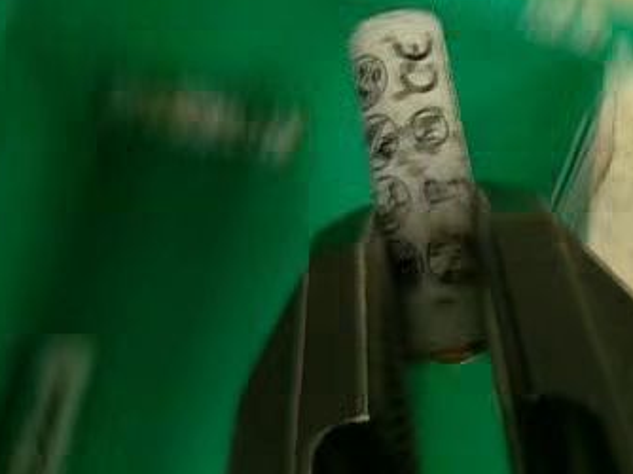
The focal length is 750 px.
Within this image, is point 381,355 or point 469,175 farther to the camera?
point 469,175

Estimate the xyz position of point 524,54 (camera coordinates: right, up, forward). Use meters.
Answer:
(0.039, 0.034, 0.135)

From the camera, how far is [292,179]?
0.190m

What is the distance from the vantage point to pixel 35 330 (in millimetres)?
172

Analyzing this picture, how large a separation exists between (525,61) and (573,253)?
0.071m

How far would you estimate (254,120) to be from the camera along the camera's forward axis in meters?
0.187

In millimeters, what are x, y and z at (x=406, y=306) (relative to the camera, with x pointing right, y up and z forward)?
(11, -9, 94)

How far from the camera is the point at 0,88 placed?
4.81 inches

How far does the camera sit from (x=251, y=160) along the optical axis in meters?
0.188

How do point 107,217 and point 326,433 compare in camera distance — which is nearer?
point 326,433

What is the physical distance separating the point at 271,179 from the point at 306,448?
130 millimetres

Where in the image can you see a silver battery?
(412,173)

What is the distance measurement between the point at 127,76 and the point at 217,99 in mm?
22

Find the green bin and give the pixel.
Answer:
[144, 355]

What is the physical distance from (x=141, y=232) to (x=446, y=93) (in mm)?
101

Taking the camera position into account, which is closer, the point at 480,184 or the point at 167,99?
the point at 480,184

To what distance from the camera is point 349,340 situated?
0.235 feet

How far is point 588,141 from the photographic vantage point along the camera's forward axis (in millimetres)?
136

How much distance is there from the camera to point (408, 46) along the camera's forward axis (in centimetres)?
10.2
